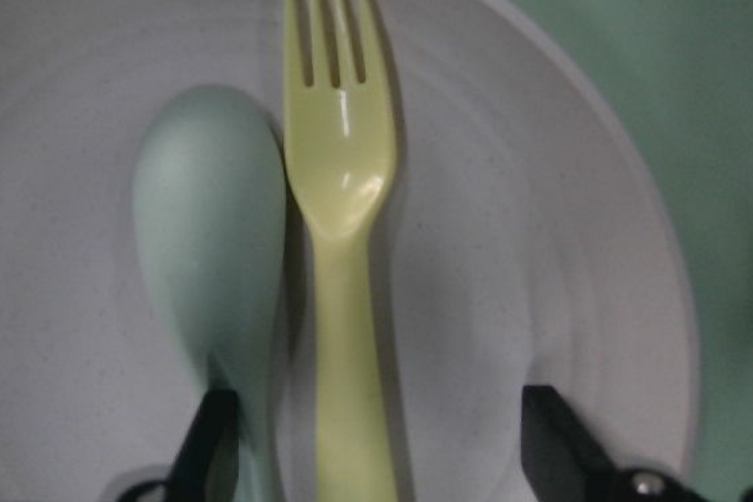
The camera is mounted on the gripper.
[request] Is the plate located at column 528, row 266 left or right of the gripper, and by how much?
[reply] Laterally, the plate located at column 528, row 266 lies away from the gripper tips by 0.03 m right.
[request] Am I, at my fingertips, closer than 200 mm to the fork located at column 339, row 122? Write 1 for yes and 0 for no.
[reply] 1
